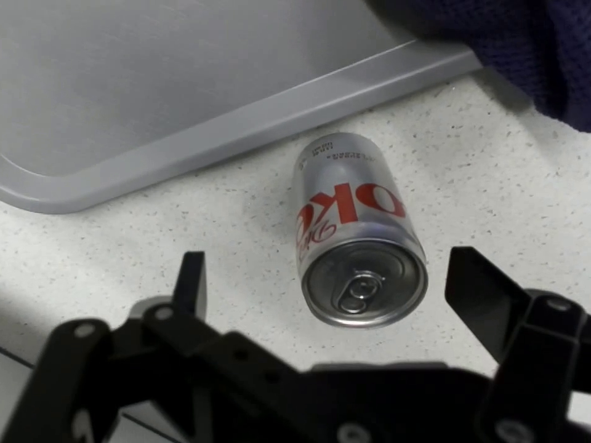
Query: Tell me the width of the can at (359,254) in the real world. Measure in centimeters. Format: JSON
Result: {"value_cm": 5.1}
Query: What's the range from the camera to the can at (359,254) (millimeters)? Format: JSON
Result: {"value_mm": 184}
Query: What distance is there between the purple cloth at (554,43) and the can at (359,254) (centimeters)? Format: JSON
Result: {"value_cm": 12.1}
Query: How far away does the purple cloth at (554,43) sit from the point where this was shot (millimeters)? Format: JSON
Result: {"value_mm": 189}
